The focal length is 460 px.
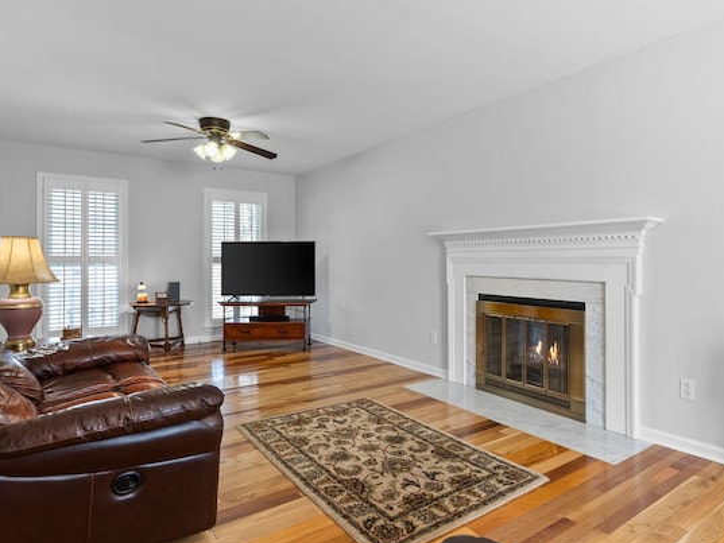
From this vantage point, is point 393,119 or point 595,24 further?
point 393,119

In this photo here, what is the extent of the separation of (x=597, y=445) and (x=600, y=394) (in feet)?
1.45

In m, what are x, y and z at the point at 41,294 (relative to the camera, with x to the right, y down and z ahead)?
(-3.80, 0.27, 5.47)

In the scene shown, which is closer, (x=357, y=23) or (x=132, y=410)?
(x=132, y=410)

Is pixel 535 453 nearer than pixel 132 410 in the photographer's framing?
No

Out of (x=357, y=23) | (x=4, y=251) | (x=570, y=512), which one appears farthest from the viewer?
(x=4, y=251)

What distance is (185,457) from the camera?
181cm

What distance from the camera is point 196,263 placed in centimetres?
652

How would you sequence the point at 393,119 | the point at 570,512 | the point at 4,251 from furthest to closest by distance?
the point at 393,119, the point at 4,251, the point at 570,512

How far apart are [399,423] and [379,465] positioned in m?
0.67

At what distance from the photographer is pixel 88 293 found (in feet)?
19.0

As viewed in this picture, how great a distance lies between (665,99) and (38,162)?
249 inches

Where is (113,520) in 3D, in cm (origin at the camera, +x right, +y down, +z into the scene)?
(-90, 90, 168)

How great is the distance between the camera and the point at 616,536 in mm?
1972

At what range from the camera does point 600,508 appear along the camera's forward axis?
219cm

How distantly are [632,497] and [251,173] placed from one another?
20.1 feet

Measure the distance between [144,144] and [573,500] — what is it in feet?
18.0

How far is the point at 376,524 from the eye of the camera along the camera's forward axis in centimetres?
207

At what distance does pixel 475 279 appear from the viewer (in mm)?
4217

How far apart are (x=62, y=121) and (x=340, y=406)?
3.90 meters

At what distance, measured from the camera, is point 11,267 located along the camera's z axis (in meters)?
3.23

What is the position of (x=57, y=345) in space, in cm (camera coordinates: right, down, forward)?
(-214, 52, 324)

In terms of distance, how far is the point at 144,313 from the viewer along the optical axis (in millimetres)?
5960
